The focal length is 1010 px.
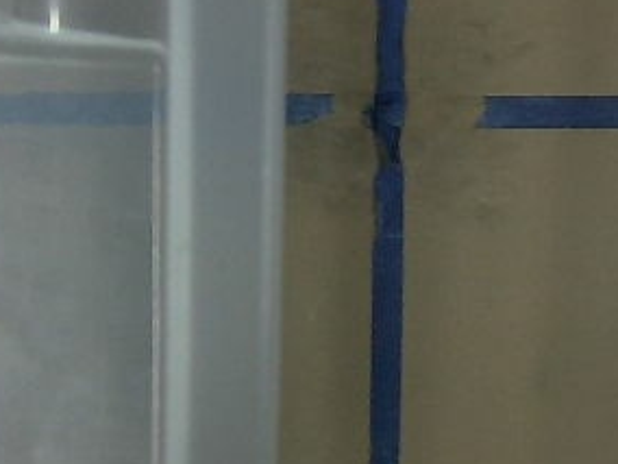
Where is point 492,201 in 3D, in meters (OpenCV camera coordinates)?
(0.058, -0.010, 0.314)

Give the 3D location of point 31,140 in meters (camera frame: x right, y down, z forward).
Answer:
(-0.087, -0.029, 0.324)

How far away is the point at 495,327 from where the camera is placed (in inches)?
12.69

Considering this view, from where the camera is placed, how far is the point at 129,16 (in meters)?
0.313

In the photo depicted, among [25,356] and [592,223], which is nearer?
[592,223]

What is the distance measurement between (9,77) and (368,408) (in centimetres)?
15.5

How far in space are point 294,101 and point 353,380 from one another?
9.3 cm

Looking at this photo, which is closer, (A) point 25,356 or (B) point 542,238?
(B) point 542,238

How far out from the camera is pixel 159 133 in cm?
32.0

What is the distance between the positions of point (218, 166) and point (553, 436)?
140 mm

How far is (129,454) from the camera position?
1.126ft

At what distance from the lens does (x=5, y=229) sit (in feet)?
1.087

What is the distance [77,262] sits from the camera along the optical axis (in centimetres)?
33.1

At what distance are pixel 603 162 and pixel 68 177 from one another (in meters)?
0.169

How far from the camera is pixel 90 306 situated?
0.334 metres

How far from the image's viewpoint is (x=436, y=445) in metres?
0.333

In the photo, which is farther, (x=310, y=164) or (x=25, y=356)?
(x=25, y=356)

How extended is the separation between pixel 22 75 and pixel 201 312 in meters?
0.093

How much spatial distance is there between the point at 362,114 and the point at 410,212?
34 millimetres

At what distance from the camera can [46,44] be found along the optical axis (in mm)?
318

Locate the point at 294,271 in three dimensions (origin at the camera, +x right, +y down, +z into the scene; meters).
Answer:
(-0.004, 0.013, 0.325)
